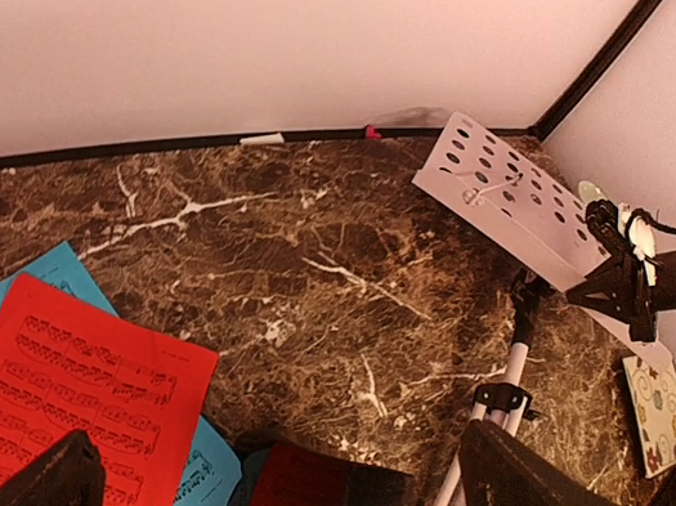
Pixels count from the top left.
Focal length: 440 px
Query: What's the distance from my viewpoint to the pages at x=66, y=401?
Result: 33 cm from the camera.
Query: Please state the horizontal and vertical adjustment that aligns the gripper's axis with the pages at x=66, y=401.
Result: Move 18 cm left and 19 cm down.
